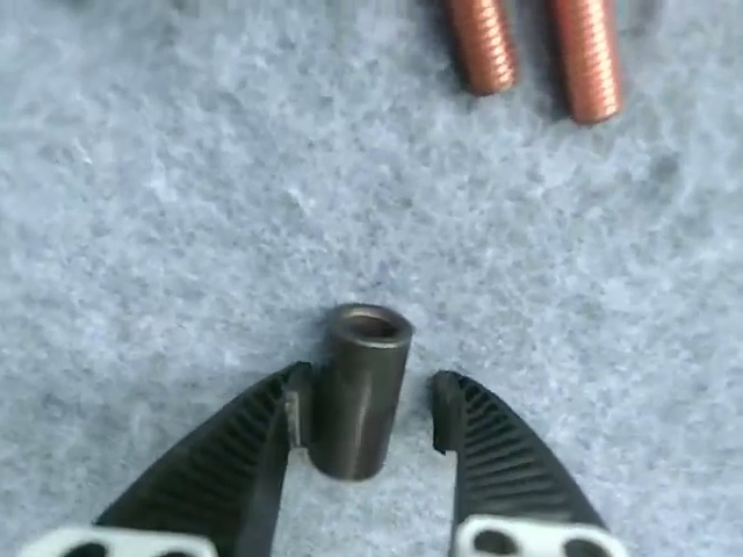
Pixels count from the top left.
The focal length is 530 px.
length estimate for the sleeve at (361, 384) ... 37 mm
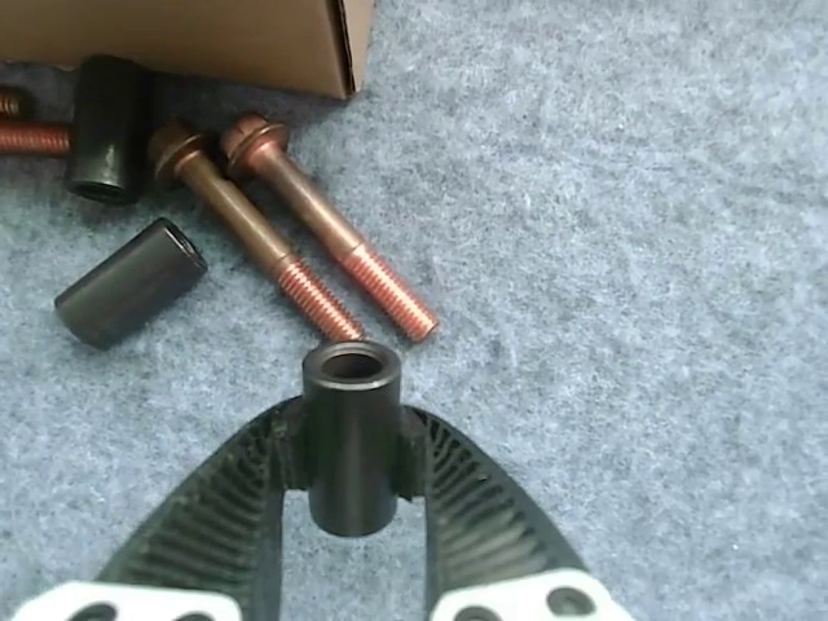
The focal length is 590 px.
length estimate for the black sleeve at (351, 403) ... 38 mm
